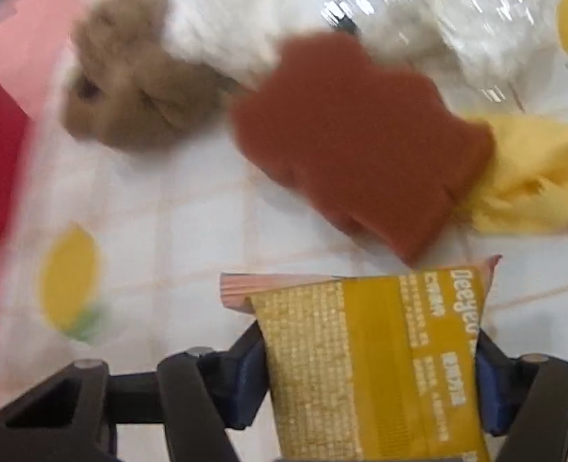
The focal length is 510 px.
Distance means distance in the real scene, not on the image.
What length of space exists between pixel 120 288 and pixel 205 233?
54mm

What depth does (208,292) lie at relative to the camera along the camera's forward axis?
23.9 centimetres

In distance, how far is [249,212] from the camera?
10.00 inches

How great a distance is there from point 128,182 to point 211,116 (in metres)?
0.06

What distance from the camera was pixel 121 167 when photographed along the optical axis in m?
0.30

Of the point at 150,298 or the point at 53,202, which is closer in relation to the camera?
the point at 150,298

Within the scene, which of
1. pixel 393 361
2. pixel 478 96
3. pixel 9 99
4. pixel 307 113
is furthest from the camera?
pixel 9 99

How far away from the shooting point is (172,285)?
0.25m

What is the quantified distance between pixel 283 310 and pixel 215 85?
184 millimetres

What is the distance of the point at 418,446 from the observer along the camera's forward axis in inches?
4.01

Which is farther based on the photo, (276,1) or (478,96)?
(276,1)

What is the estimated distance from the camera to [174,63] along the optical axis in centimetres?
25.4

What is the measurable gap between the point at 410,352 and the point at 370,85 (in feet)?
0.43

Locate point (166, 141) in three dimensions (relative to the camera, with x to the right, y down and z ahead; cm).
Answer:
(-6.8, -5.0, 28.5)

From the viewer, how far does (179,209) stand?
268 mm

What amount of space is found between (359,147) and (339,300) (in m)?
0.10

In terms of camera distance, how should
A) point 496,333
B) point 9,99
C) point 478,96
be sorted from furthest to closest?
point 9,99 → point 478,96 → point 496,333

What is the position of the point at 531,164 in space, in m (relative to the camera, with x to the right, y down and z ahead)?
(0.098, -0.026, 0.187)

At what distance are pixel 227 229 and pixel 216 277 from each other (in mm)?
25

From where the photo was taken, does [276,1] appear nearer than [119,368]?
No

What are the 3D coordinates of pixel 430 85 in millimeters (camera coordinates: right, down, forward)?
(58, -59, 197)

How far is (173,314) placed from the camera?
0.787ft

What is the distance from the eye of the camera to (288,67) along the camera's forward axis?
0.23 metres
